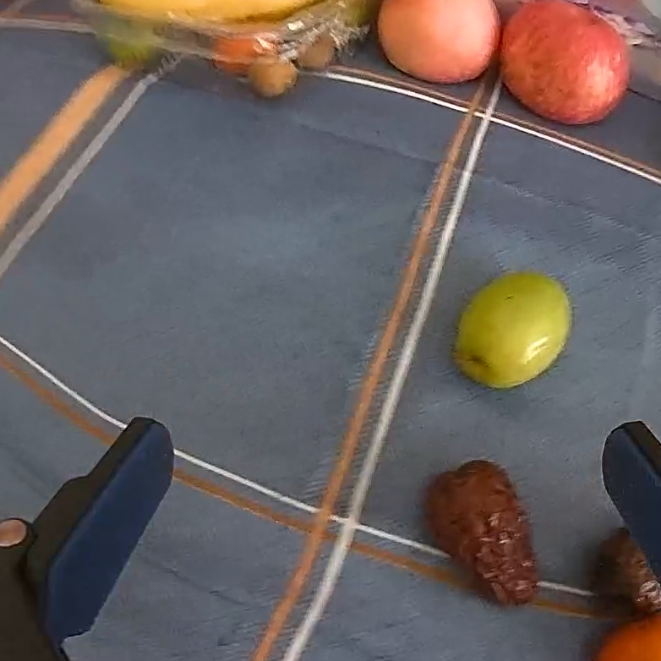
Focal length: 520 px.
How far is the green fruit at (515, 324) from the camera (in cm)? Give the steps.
Actual size ≈ 4.7 cm
Edges: (485, 384), (541, 274)
Size in pixels = √((541 - 485)² + (384 - 274)²) = 123 px
Depth = focal length · actual size / size in pixels = 520 · 4.7 / 123 = 19.9 cm
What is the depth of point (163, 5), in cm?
23.9
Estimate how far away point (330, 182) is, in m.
0.25
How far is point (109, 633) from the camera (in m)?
0.14
